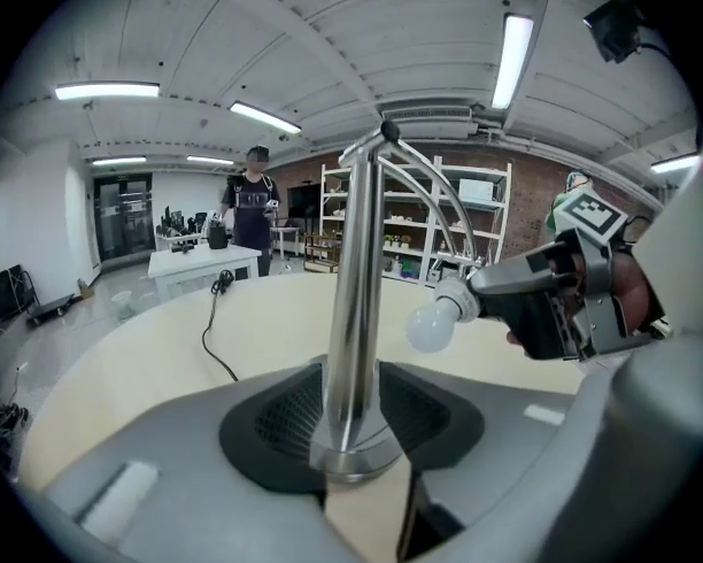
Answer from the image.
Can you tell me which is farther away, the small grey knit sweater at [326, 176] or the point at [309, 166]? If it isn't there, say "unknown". unknown
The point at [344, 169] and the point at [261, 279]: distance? 2.98 m
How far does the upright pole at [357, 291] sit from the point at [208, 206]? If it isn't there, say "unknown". 6.70 m
